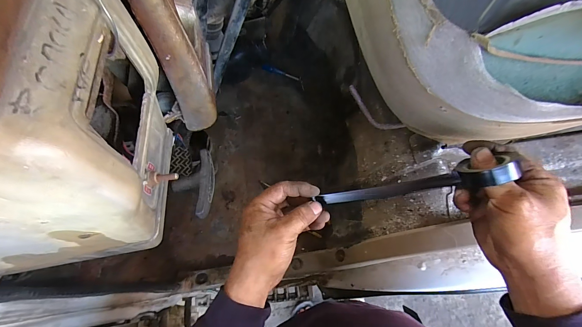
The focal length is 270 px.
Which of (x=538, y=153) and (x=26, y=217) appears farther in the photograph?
(x=538, y=153)

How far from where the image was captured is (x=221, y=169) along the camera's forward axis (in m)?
0.69

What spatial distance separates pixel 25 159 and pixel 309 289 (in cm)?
81.9

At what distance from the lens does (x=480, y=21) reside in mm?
278

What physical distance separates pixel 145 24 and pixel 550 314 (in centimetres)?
42.0

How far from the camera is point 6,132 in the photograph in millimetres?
102

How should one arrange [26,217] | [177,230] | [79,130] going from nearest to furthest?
[79,130], [26,217], [177,230]

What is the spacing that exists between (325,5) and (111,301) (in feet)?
2.30

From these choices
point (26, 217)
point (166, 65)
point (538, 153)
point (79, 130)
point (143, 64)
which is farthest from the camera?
point (538, 153)

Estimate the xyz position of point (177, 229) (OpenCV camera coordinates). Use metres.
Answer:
(-0.268, 0.155, 0.639)

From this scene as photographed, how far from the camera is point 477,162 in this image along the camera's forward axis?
276 millimetres

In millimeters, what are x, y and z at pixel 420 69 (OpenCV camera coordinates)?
(141, -102, 296)

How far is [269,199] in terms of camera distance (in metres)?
0.33

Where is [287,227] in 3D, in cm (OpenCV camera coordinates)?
(-0.4, 7.1, 30.2)

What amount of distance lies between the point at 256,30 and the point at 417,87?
50.3 cm

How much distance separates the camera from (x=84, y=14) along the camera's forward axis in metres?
0.14

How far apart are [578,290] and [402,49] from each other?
27.6 centimetres

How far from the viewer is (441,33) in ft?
0.94

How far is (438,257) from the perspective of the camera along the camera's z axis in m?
0.46

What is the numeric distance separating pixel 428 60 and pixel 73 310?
0.52m

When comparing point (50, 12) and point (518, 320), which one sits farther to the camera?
point (518, 320)

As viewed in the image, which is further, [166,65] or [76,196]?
[166,65]

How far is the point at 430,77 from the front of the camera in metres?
0.29
